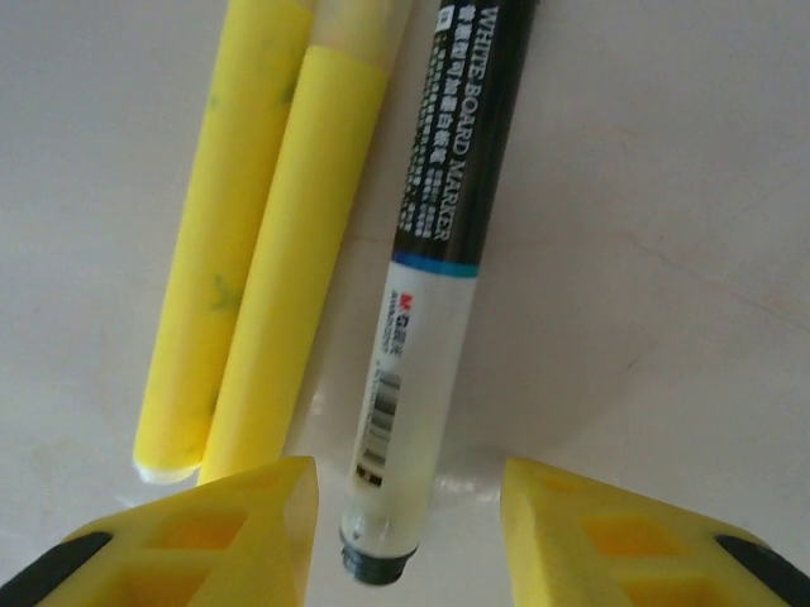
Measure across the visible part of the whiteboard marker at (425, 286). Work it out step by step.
True size ~ 1.5 cm
Edge pixels: (387, 278), (473, 297)
Apparent size = sqrt((473 - 387)**2 + (297 - 278)**2) = 88 px
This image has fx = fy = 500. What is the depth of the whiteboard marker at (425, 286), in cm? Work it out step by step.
Depth = focal length * true size / apparent size = 500 * 1.5 / 88 = 8.5 cm
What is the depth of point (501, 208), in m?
0.092
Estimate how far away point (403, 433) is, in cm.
9.0
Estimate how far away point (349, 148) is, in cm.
8.4
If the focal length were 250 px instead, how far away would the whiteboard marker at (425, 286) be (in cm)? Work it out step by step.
Depth = focal length * true size / apparent size = 250 * 1.5 / 88 = 4.3 cm
